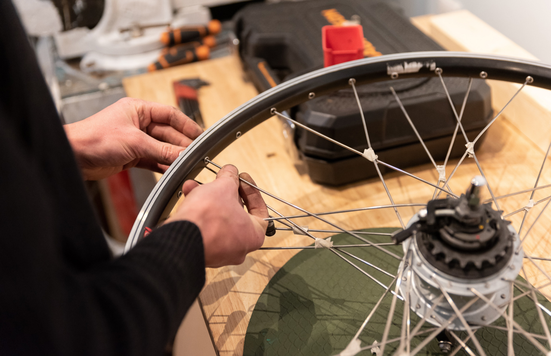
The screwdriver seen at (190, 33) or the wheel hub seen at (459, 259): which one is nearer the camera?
The wheel hub
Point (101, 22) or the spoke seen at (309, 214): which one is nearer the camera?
The spoke seen at (309, 214)
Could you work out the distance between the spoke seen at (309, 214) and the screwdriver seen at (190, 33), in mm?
Approximately 668 millimetres
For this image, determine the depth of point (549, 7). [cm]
Approximately 92.1 centimetres
